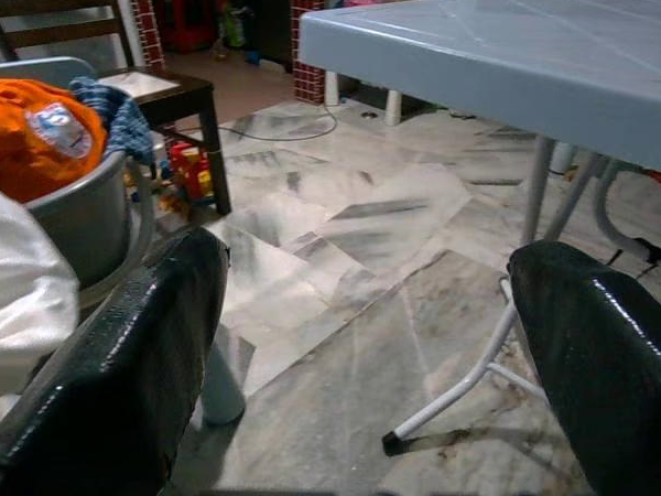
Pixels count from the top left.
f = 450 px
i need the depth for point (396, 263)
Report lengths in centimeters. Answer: 128.0 cm from the camera.
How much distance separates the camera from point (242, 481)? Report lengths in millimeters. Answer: Estimated at 804 mm.
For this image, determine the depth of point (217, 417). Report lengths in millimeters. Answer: Roughly 870 mm.
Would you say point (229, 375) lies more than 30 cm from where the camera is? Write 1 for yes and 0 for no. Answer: 1
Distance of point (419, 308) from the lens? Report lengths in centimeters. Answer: The camera is 114.1 cm from point (419, 308).
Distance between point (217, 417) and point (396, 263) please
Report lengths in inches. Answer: Roughly 25.4 in in a straight line.
